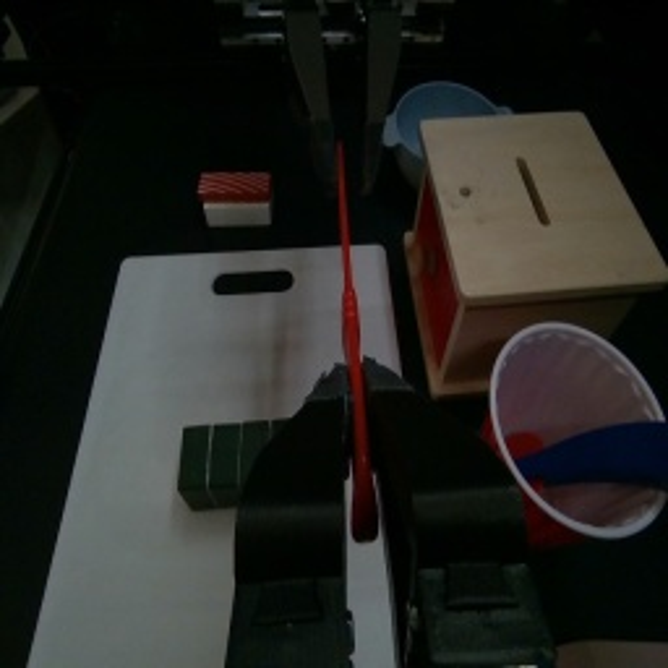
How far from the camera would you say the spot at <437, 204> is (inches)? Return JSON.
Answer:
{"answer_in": 12.5}
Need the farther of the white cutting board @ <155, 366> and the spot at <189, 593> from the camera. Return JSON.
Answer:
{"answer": "white cutting board @ <155, 366>"}
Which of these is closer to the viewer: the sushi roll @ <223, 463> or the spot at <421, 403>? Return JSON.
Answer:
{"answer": "spot at <421, 403>"}
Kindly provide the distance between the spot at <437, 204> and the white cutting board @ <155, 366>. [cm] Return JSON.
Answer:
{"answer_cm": 26.6}
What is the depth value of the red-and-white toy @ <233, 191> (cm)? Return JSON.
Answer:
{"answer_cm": 42.8}
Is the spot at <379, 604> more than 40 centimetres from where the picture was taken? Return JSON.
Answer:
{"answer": false}
